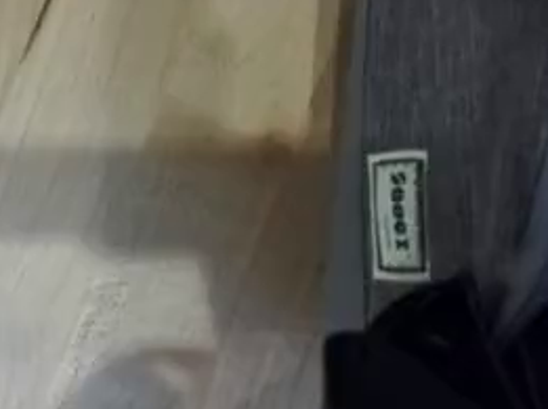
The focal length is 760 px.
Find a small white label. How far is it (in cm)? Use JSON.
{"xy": [397, 214], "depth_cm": 20.6}
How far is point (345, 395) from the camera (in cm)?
15.0
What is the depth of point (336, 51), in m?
0.264
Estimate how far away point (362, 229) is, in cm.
21.3
